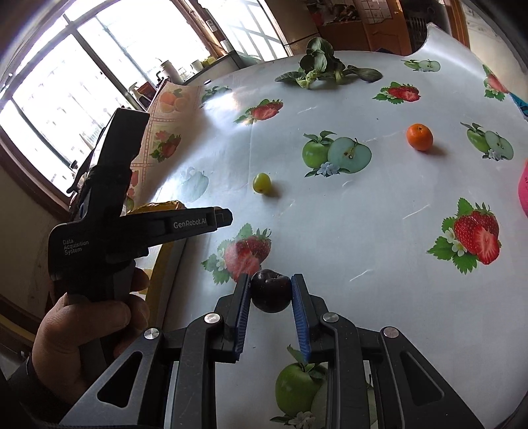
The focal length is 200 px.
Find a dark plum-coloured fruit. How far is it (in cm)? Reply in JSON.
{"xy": [270, 289], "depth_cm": 11.6}
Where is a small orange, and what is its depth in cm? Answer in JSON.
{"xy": [418, 134], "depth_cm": 17.2}
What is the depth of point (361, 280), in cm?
15.8
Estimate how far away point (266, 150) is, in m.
0.290
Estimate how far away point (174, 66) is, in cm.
101.7
